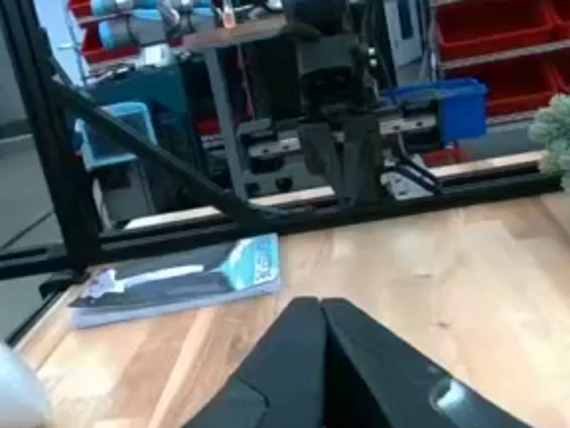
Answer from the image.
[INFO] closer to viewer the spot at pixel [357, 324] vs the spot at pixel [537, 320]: the spot at pixel [357, 324]
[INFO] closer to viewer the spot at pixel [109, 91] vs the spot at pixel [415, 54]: the spot at pixel [109, 91]
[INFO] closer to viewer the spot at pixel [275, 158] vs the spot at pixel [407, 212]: the spot at pixel [275, 158]
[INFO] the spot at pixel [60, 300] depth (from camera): 71.1 centimetres
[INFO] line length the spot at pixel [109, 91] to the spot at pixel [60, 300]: 206.6 centimetres
